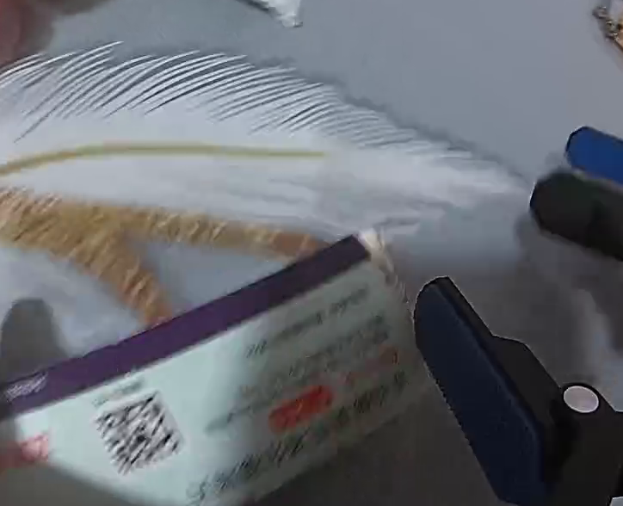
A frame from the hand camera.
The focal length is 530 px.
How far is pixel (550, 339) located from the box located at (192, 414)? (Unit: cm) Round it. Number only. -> 13
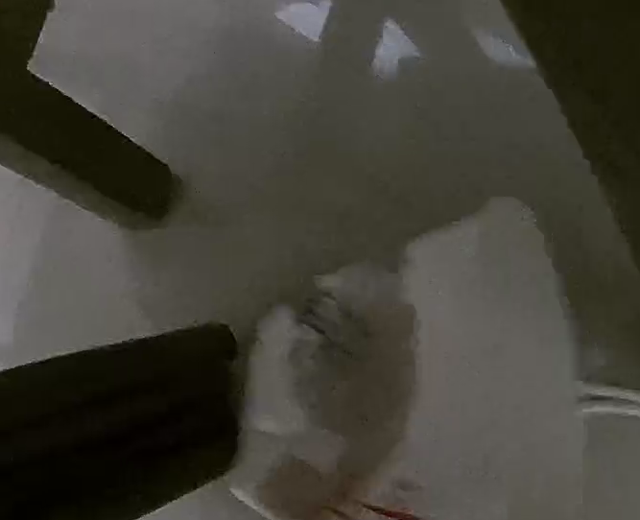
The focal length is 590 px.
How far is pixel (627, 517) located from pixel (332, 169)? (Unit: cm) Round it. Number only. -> 15
